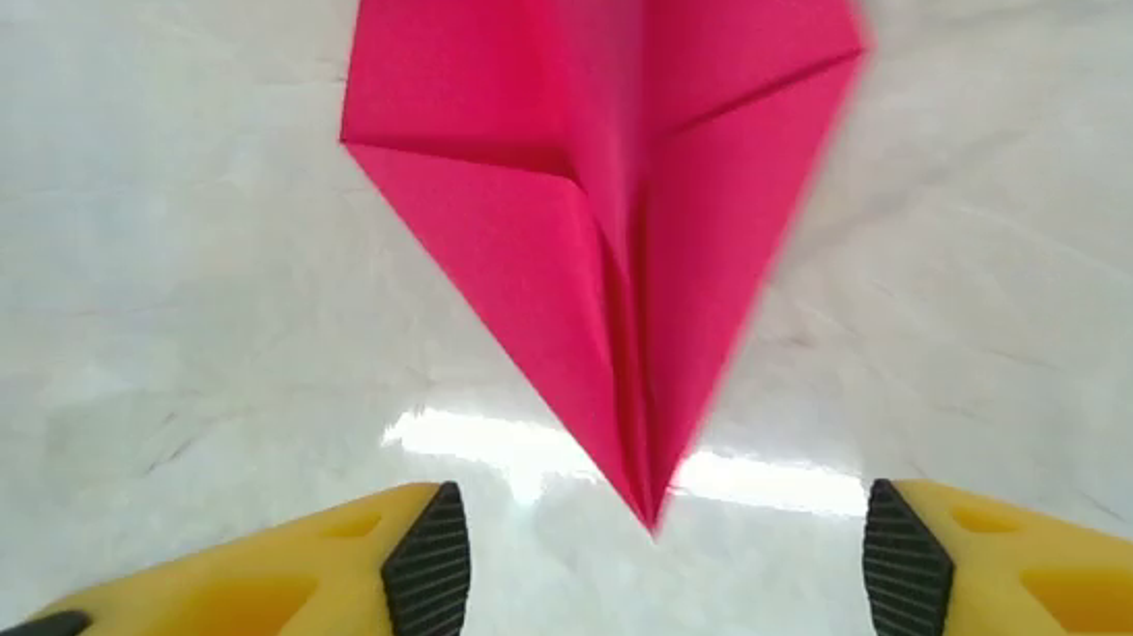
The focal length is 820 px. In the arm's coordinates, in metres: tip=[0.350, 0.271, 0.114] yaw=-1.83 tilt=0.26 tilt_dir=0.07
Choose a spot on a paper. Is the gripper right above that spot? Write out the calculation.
Paper: at (609, 46)
Where the gripper would land: (700, 269)
Gap right in the image ≈ -0.020 m
Gap up in the image ≈ 0.053 m
Image right, in the arm's axes = (cos(yaw), sin(yaw)) = (cos(-1.83), sin(-1.83)) = (-0.256, -0.967)
Image up, in the arm's axes = (-sin(yaw), cos(yaw)) = (0.967, -0.256)
Move = gap right × image right + gap up × image up = -0.020 × (-0.256, -0.967) + 0.053 × (0.967, -0.256) = (0.056, 0.006) m
Target = tip + move = (0.350, 0.271) + (0.056, 0.006) = (0.406, 0.277) m
Distance to move = √(0.056² + 0.006²) = 0.056 m
Lined up (within 0.02 m)? 0.056 ≥ 0.02, so no
